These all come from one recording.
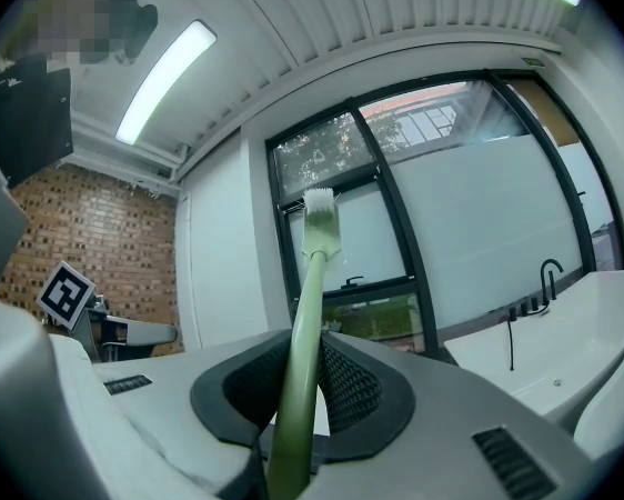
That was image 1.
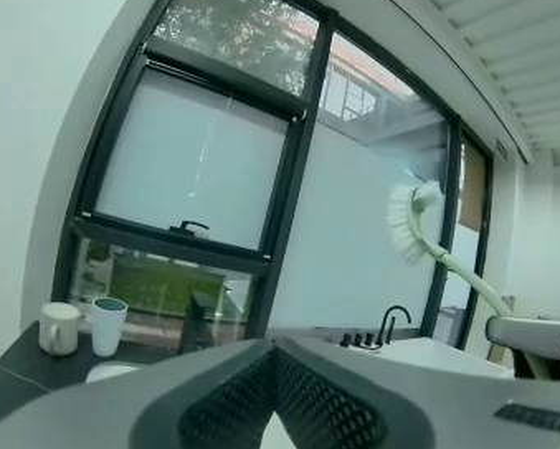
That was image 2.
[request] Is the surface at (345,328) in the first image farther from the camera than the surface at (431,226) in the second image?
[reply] No
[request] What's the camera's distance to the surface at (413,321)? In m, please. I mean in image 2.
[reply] 2.05m
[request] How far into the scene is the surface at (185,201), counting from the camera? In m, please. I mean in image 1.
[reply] 1.96m
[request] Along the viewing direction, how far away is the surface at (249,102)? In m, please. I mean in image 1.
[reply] 1.38m
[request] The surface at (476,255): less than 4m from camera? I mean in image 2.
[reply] Yes
